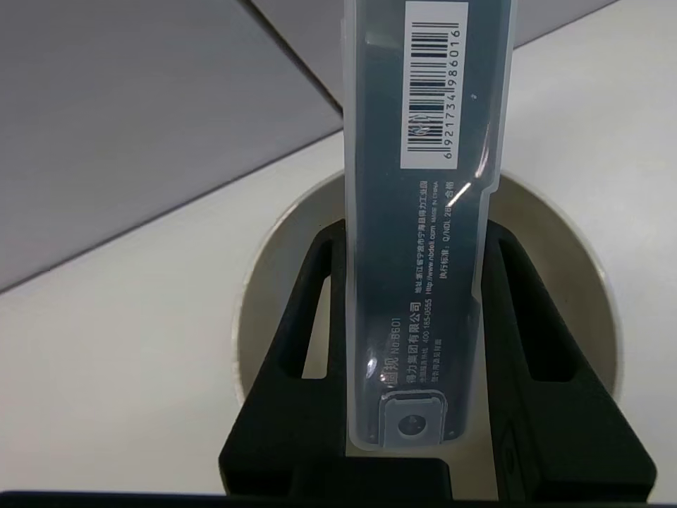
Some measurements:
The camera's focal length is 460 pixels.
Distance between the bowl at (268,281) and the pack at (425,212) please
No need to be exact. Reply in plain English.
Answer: I get 89 mm.
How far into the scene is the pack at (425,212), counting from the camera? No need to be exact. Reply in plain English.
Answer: Approximately 113 mm.
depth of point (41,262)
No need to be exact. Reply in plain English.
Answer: 276 mm, roughly.
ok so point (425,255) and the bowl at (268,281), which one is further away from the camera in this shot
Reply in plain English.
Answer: Farther: the bowl at (268,281)
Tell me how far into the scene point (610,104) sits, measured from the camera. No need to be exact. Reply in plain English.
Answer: 190 mm, roughly.
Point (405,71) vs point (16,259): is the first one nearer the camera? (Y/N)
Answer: Y
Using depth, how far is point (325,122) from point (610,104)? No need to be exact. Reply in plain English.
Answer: 128 mm or so.
